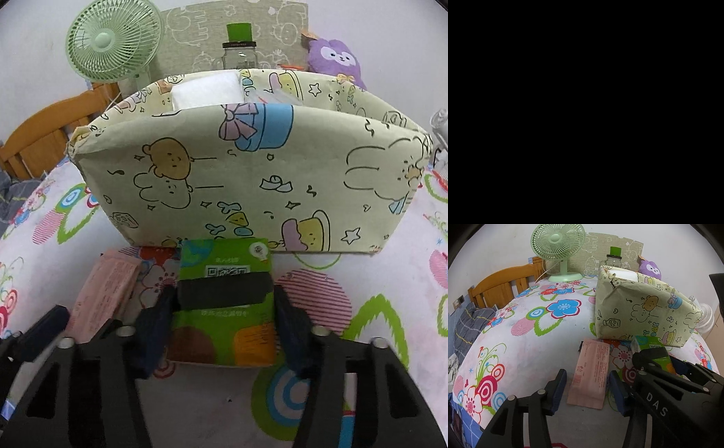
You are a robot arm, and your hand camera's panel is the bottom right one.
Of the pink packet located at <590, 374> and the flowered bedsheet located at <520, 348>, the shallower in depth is the pink packet.
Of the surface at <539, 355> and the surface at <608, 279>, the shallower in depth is the surface at <608, 279>.
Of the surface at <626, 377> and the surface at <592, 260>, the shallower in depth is the surface at <626, 377>.
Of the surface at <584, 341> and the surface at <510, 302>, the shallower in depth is the surface at <584, 341>.
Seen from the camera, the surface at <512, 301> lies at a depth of 11 inches.
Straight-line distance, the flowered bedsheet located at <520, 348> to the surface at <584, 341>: 4 inches.
